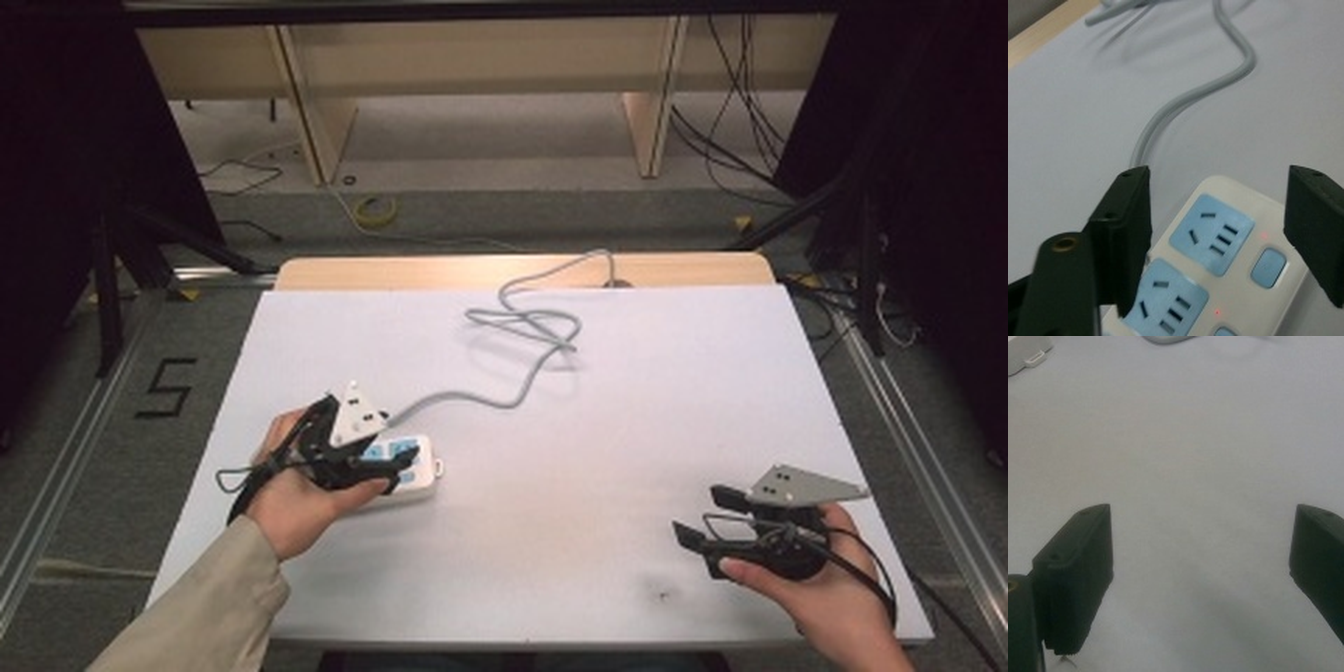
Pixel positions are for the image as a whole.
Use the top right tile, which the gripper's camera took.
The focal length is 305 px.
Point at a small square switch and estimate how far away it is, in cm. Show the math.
Position in the image: (1269, 266)
Edges: (1259, 285), (1276, 251)
Span in the image = √((1276 − 1259)² + (285 − 251)²) = 38 px
Actual span ≈ 1.8 cm
Distance from the camera = focal length × actual span ÷ span in the image = 305 × 1.8 ÷ 38 = 14.4 cm
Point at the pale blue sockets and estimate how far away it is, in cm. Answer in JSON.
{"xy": [1213, 234], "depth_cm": 15.7}
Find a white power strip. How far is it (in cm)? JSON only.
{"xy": [1215, 263], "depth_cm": 15.0}
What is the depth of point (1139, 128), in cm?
24.6
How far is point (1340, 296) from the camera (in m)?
0.075
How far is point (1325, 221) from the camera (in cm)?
8.0
